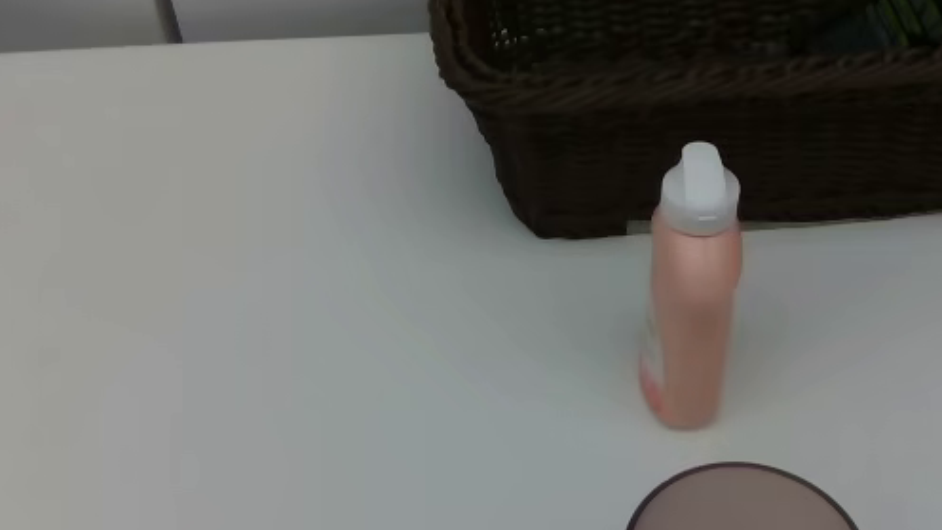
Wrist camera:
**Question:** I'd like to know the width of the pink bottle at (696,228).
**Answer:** 3.1 cm

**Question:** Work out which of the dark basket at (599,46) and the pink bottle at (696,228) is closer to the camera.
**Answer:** the pink bottle

